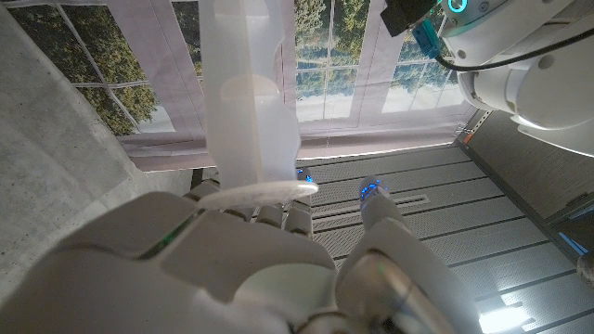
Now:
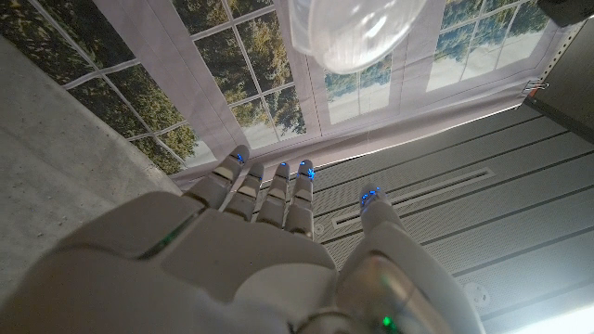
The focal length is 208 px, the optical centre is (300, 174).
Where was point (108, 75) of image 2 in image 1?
[63, 7]
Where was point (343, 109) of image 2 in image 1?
[309, 110]
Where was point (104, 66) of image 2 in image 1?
out of view
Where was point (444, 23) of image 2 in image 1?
[401, 57]
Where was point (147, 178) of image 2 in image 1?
[89, 133]
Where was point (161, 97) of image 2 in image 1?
[123, 49]
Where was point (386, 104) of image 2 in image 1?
[347, 115]
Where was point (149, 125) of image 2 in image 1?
[104, 75]
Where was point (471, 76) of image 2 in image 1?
[418, 108]
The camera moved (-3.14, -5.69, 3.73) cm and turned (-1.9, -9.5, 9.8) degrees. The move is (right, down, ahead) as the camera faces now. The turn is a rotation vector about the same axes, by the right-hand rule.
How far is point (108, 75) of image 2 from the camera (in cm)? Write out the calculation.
Match in image 1: (63, 7)
Lens distortion: small, but non-square pixels can throw off triangulation
Depth by eye ≈ 56.7 cm
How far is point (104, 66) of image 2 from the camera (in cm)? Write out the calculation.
Match in image 1: out of view, so can't triangulate
Depth by eye ≈ 54.9 cm
